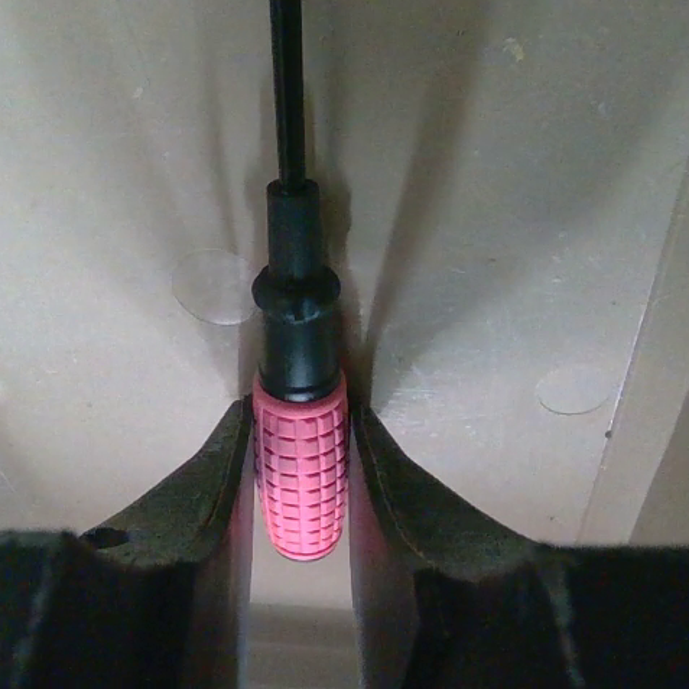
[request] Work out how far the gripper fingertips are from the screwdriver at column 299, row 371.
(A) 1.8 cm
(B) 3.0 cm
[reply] (B) 3.0 cm
